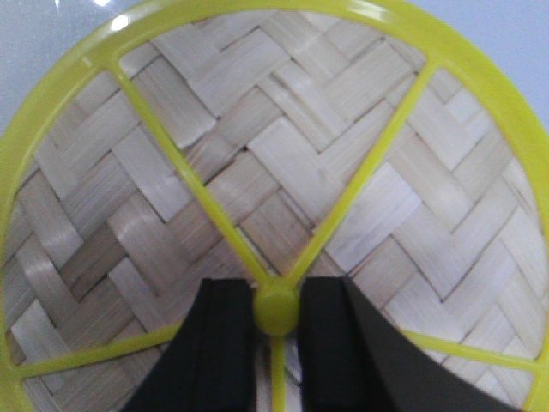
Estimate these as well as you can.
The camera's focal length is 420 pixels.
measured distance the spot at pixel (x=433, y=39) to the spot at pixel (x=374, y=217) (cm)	6.8
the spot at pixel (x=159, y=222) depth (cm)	13.3
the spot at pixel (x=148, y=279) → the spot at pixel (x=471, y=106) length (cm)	12.3
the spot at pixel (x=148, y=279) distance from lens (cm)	13.2
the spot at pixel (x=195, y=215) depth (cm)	13.1
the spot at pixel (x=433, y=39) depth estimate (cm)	14.9
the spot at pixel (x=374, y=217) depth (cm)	13.3
